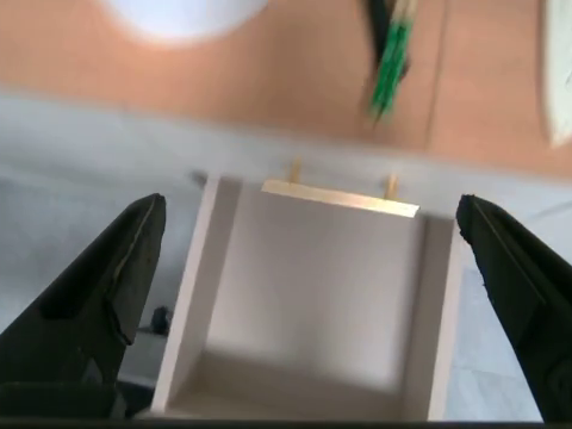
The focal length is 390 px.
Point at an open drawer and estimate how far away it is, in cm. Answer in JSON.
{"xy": [311, 310], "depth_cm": 63.2}
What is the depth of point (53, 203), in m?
1.085
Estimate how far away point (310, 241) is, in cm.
65.6
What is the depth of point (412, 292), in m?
0.629
